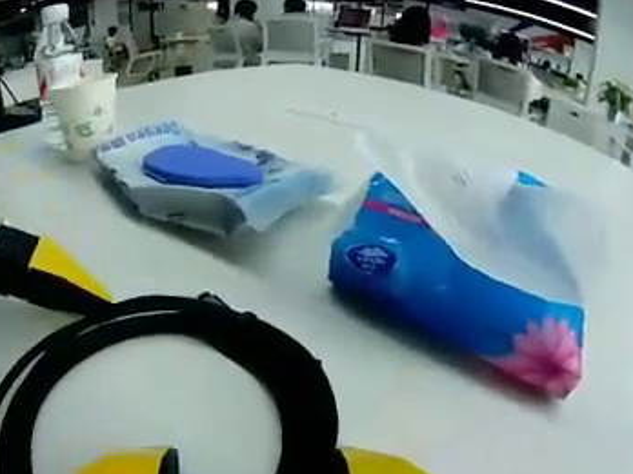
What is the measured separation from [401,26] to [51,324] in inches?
116.66

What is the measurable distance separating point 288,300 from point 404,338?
60 millimetres

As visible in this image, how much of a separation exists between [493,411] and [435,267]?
2.71 inches

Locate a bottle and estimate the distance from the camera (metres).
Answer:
(60, 48), 0.320 metres

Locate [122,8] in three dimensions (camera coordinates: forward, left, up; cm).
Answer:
(429.6, 254.7, 341.3)

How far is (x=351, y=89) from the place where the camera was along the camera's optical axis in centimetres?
77.4

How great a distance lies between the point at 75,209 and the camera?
0.829 feet

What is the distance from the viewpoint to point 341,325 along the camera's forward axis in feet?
0.584

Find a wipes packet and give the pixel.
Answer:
(204,180)

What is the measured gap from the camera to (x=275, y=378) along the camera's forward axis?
0.474ft

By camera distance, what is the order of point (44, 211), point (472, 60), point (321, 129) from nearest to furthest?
point (44, 211) < point (321, 129) < point (472, 60)

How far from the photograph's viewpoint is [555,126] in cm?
228.3

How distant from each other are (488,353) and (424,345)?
0.103ft

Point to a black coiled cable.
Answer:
(159, 429)

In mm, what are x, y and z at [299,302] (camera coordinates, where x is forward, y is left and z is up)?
(189, 8, -32)

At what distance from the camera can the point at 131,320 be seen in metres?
0.155

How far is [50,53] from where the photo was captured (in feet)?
1.033

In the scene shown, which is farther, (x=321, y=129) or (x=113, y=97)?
(x=321, y=129)

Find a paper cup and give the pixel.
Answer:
[82, 118]

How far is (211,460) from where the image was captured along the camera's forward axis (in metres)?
0.112

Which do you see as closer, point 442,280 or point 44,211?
point 442,280

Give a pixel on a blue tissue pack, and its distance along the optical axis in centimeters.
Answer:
(461,286), 16.1 centimeters
